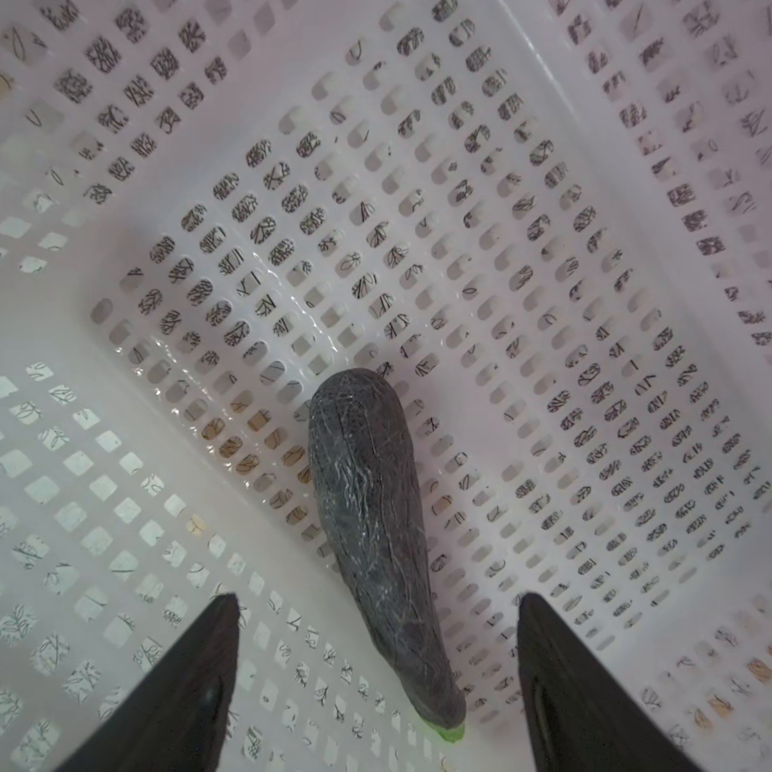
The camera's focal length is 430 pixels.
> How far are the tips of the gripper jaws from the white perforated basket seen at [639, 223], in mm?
About 168 millimetres.
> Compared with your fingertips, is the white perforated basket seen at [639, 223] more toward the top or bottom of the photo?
Top.
